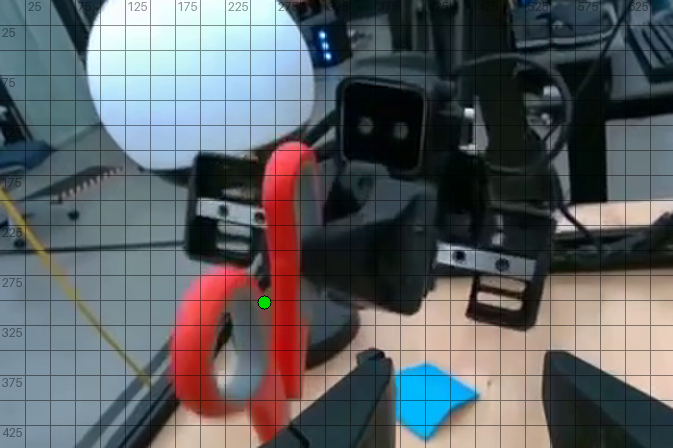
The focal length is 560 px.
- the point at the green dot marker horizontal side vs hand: Left
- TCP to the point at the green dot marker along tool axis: 2 in
